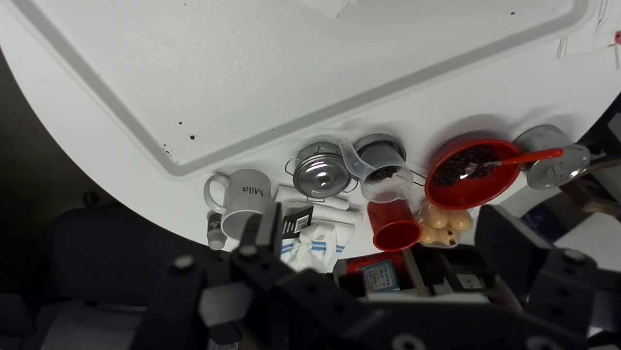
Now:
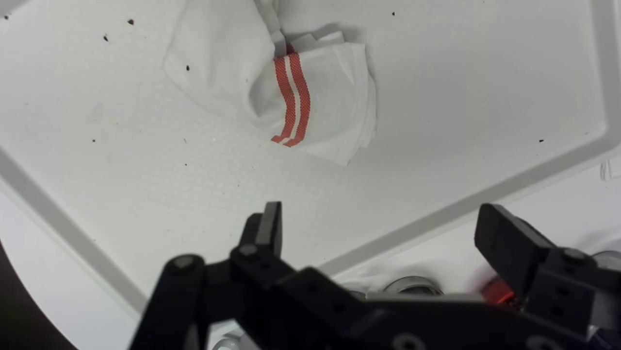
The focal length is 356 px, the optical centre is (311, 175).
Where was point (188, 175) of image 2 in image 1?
[187, 16]
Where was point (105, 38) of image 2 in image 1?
out of view
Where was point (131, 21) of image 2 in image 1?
out of view
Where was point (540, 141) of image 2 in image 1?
[512, 13]
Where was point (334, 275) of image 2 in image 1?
[314, 125]
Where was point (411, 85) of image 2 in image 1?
out of view
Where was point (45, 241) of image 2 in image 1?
[54, 70]
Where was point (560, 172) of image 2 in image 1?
[521, 45]
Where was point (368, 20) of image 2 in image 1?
out of view
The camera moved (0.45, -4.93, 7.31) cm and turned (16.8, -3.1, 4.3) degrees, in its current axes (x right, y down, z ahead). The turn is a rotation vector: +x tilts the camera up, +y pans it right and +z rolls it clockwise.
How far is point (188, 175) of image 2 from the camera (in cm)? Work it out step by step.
Match in image 1: (187, 16)
Lens distortion: small
Without the rotation = (187, 16) rotated by (-16.8, 3.1, -4.3) degrees = (210, 139)
Parallax in y = 139 - 175 = -36 px
Pixels from centre = 139 - 175 = -36 px
Depth = (focal length * move down - pixels from centre * move ahead) / parallax = (356 * (-4.93) - (-36) * 7.31) / (-36) = (-1755.08 - (-263.16)) / (-36) = -1491.92 / (-36) = 41.4 cm
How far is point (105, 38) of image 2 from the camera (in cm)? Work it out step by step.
Match in image 1: out of view, so can't triangulate
Depth ~ 34.5 cm
